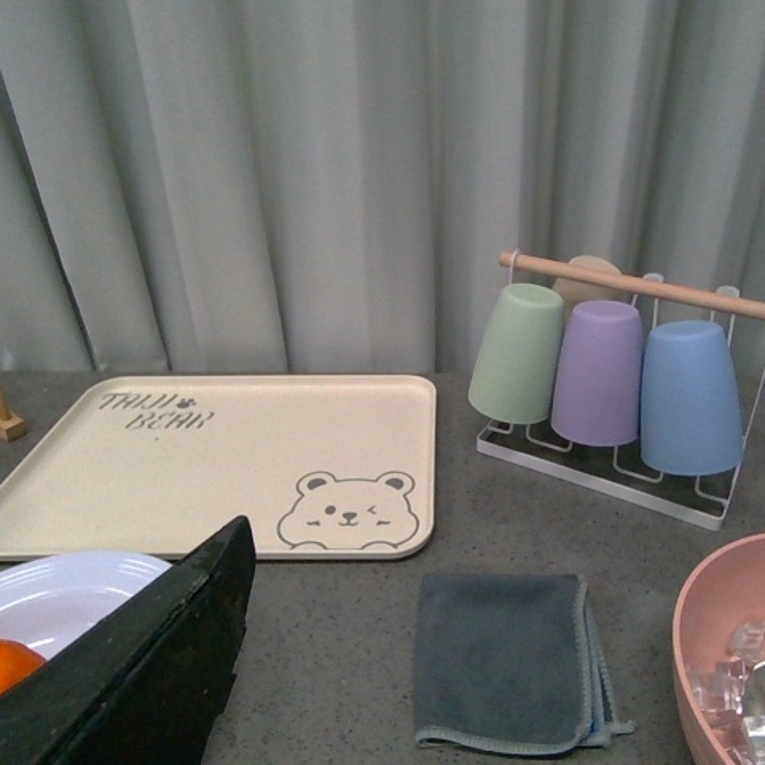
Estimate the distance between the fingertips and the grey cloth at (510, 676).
0.334m
